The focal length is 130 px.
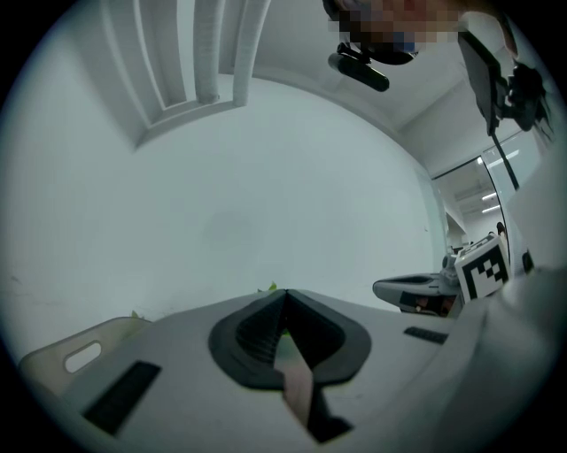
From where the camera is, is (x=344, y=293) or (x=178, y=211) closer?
(x=178, y=211)

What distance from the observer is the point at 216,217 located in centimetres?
47.5

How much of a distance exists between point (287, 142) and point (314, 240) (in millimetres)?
539

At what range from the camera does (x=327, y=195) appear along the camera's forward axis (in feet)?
2.149

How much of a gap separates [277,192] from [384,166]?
1.029 metres

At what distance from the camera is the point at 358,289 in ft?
1.982

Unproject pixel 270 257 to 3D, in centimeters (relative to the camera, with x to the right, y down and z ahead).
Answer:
(-5.2, 12.2, 50.7)

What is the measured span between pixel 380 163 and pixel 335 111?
59.3 cm

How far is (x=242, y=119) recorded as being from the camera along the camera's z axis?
0.601 metres

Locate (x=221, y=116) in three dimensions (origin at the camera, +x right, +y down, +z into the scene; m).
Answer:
(-0.346, -0.606, 0.568)

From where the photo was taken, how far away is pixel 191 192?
18.14 inches

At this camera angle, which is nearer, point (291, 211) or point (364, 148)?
point (291, 211)

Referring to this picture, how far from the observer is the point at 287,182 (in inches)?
23.53

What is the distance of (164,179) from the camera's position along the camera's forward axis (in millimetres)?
430

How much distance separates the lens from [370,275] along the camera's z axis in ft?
2.125

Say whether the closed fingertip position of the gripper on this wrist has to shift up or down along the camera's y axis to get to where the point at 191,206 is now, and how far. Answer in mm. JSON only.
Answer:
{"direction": "up", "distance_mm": 130}

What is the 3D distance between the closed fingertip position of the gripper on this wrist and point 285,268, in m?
0.422

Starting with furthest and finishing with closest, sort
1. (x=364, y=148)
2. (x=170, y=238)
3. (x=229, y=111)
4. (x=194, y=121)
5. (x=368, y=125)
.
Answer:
(x=368, y=125) > (x=364, y=148) > (x=229, y=111) > (x=194, y=121) > (x=170, y=238)

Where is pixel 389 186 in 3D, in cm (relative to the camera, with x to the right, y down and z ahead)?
(84.9, -32.6, 89.3)

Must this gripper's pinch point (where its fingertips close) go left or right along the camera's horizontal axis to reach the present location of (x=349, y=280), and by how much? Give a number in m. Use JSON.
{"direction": "right", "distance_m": 0.315}

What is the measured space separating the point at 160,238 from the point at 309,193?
657mm

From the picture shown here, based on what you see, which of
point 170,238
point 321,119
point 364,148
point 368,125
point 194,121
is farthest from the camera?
point 368,125

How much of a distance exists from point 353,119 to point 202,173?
1.392m

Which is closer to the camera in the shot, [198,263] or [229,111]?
[198,263]

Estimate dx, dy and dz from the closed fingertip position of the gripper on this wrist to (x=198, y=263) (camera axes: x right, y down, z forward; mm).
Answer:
(-316, 78, 311)

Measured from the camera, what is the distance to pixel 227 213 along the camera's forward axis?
0.489 m

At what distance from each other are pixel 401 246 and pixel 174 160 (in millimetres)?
1466
